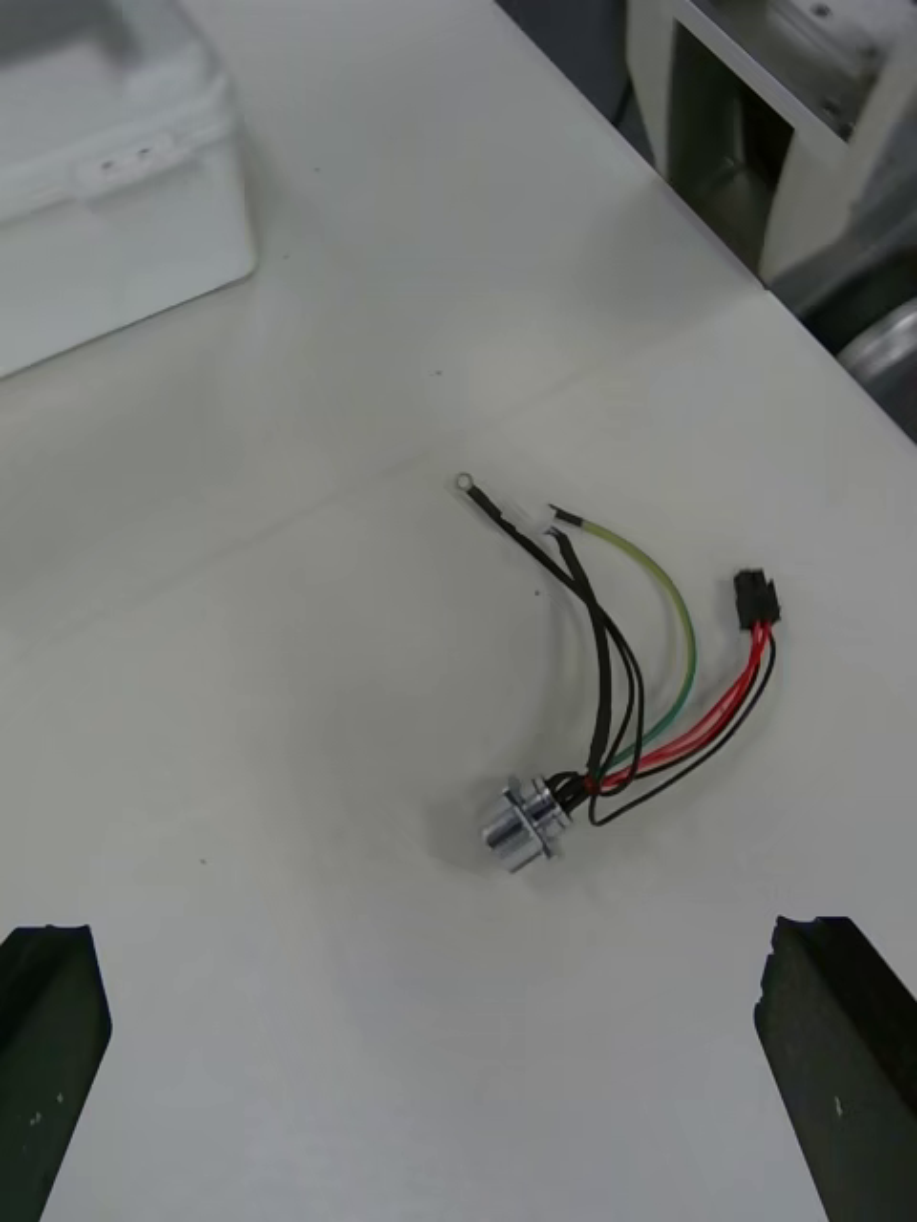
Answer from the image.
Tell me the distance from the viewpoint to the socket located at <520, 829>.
approx. 28.9 centimeters
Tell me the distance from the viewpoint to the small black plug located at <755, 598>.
approx. 33.6 centimeters
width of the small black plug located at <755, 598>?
approx. 1.9 centimeters
